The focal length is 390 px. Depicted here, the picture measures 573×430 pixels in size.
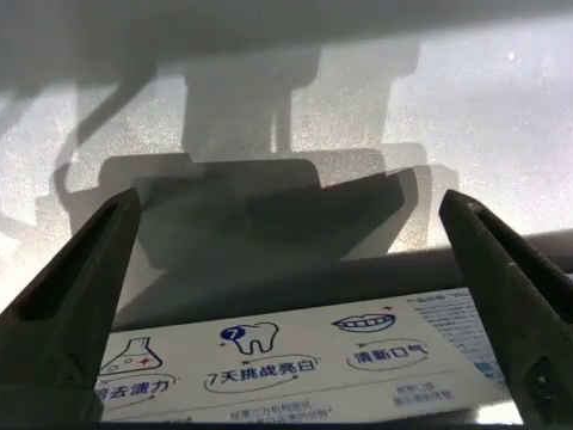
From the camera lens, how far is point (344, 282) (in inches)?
6.71

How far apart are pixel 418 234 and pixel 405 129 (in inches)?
1.77

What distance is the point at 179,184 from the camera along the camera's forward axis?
0.481 feet

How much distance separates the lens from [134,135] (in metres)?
0.14

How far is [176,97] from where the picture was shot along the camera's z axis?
138 millimetres

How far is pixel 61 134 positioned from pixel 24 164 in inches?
0.69

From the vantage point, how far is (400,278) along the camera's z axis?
0.573 feet

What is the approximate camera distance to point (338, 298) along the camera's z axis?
172 mm

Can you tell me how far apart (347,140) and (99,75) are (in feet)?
0.30

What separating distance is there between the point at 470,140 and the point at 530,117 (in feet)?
0.09

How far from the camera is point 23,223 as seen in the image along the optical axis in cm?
14.0

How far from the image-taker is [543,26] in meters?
0.15

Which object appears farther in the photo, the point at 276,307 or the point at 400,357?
the point at 276,307

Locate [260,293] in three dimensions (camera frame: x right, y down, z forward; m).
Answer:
(-0.011, 0.033, 0.165)

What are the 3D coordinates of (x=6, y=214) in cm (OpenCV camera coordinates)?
(-10.4, 0.0, 13.8)

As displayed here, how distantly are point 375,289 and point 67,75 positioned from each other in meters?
0.15

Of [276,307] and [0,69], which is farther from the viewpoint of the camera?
[276,307]

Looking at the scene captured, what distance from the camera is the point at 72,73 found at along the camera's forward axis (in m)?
0.13

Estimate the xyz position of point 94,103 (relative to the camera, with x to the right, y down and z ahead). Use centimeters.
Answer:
(-6.7, -3.9, 13.3)

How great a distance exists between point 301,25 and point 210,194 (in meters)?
0.07
